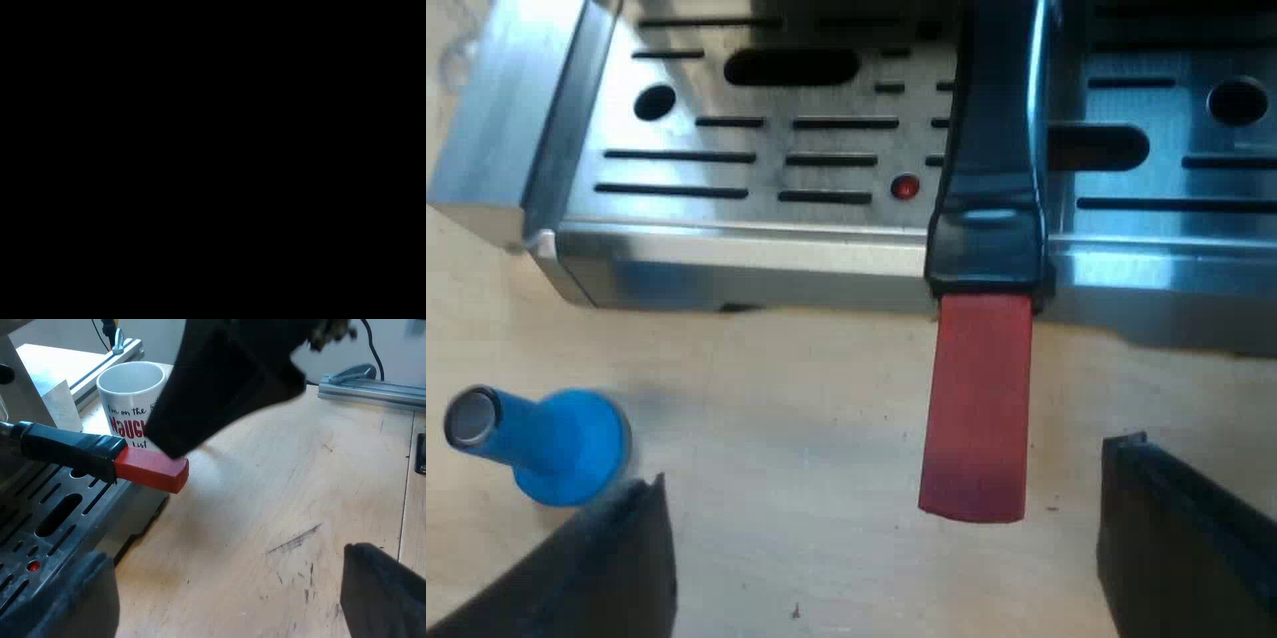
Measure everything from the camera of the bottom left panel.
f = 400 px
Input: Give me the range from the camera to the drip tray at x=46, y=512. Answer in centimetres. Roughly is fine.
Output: 37 centimetres
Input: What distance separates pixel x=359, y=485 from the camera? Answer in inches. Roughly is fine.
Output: 18 inches
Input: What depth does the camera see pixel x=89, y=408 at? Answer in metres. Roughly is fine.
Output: 0.61 metres
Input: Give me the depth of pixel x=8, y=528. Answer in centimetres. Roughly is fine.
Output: 36 centimetres
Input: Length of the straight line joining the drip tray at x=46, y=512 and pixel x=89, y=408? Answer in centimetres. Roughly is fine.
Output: 28 centimetres
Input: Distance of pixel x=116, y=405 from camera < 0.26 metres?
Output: no
